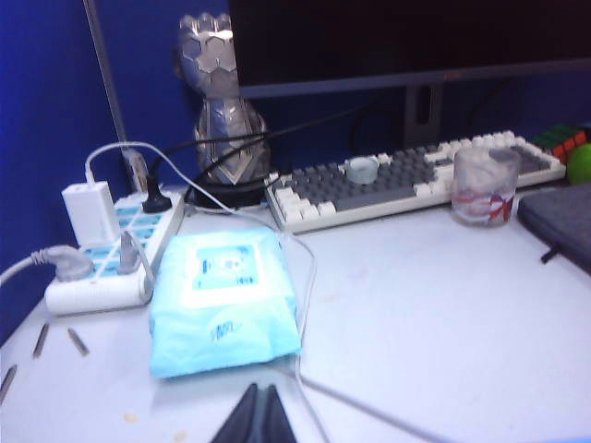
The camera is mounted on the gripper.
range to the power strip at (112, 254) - 46.9 cm
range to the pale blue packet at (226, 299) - 35.0 cm
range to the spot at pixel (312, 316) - 40.5 cm
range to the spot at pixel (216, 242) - 45.2 cm
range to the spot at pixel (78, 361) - 37.2 cm
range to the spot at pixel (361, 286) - 44.2 cm
